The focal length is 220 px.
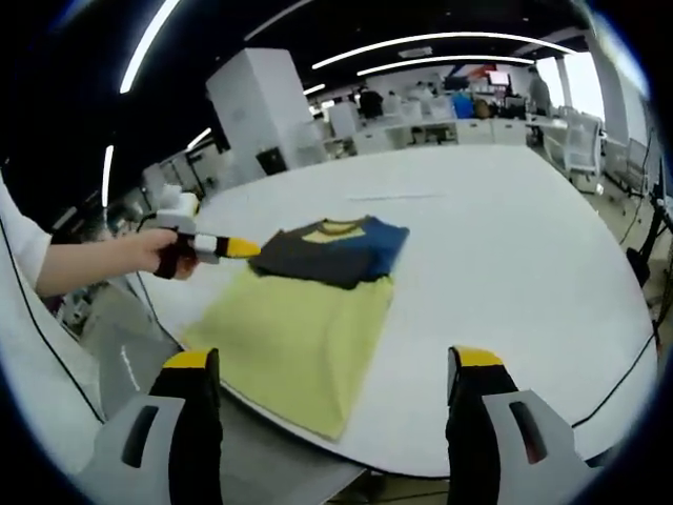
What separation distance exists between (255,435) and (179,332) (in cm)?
31.1

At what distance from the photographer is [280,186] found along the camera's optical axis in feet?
3.664

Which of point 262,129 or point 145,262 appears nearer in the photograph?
point 145,262

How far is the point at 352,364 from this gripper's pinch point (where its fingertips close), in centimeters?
13.9

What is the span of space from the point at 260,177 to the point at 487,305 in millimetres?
3500

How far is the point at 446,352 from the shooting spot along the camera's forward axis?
21.5cm

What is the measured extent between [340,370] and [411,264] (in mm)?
206

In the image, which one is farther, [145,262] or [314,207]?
[314,207]

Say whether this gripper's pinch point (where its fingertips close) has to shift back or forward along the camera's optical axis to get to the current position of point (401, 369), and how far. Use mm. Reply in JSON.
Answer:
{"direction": "forward", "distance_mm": 92}

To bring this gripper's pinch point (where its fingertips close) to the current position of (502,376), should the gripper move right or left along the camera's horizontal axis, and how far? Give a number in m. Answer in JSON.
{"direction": "right", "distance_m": 0.061}

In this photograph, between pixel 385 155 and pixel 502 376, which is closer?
pixel 502 376

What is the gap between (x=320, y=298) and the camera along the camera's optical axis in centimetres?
35.9

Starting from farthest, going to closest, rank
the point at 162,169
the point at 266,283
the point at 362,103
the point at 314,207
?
the point at 162,169, the point at 362,103, the point at 314,207, the point at 266,283

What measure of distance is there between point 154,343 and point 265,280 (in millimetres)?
343

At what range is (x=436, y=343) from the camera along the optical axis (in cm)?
22.9

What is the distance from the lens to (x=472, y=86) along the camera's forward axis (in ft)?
15.218

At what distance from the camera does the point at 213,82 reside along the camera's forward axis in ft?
7.847

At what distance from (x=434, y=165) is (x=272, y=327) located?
2.438 feet

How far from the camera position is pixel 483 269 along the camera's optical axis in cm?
28.8

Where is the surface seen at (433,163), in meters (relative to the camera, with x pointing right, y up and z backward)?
(0.380, 0.339, -0.734)

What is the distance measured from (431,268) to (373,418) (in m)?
0.238

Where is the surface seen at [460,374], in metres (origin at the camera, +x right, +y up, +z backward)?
(0.056, -0.053, -0.076)

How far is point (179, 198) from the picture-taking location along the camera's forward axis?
11.18 inches

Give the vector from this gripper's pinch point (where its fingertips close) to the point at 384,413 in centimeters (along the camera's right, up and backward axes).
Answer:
(4.2, -11.0, -5.5)

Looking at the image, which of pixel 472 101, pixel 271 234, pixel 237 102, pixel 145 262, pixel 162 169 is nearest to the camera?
pixel 145 262

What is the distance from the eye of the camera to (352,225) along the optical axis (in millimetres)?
514

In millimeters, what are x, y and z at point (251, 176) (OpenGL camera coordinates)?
(-1298, 1237, -3264)
